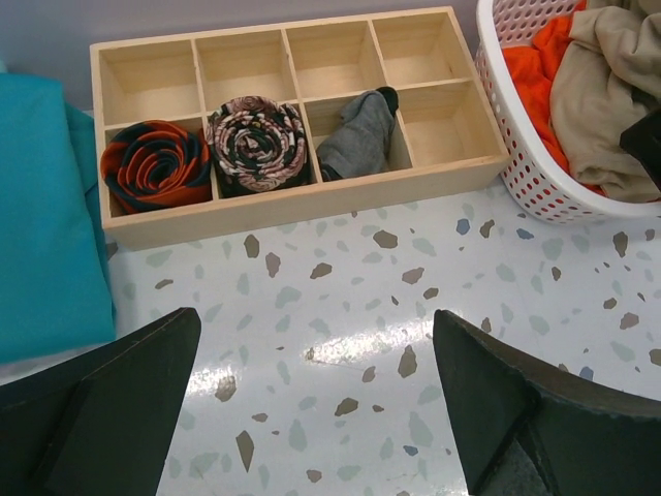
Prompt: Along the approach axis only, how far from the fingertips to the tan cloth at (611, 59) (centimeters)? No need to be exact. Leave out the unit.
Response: 24

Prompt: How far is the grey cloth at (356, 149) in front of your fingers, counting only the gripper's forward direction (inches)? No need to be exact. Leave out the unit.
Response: 7

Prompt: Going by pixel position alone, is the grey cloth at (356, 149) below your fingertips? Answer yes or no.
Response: No.

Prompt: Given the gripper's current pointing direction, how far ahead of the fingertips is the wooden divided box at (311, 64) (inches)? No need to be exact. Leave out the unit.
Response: 12

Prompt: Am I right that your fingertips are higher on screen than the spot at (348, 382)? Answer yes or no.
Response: Yes.

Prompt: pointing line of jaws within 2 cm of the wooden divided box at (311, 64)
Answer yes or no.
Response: No.

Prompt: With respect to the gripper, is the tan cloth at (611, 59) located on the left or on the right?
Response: right

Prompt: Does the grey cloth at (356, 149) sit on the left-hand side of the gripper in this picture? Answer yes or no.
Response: No.

